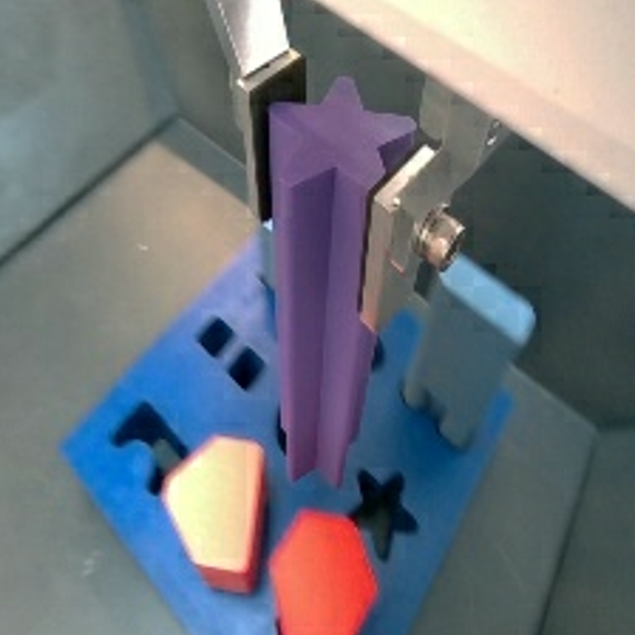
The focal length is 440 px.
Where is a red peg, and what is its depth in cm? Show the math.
Position in the image: (321, 602)
Endpoints: (276, 601), (377, 586)
Span in the image = sqrt((377 - 276)^2 + (601 - 586)^2) = 102 px
Actual span: about 3.9 cm
Distance = focal length * actual span / span in the image = 440 * 3.9 / 102 = 16.8 cm
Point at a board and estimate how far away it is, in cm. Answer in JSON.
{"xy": [128, 466], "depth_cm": 29.3}
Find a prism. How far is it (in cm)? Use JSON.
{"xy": [321, 284], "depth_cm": 14.3}
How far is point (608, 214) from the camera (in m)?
0.297
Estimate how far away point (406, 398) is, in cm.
31.6
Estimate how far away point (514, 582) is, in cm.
31.4
